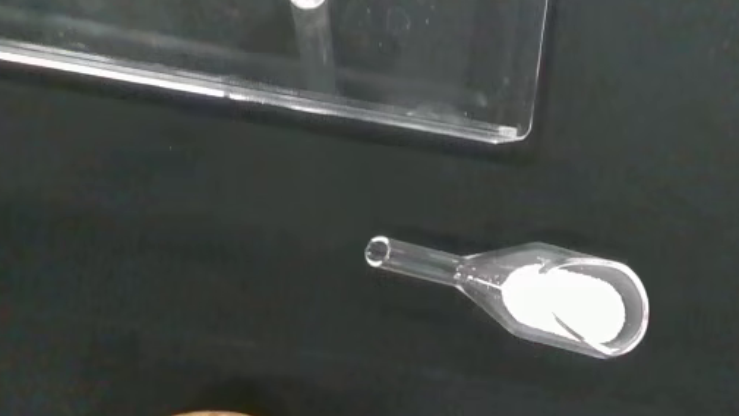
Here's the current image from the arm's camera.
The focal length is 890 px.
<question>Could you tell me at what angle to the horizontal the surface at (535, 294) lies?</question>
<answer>26°</answer>
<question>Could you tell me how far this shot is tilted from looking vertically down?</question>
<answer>13°</answer>
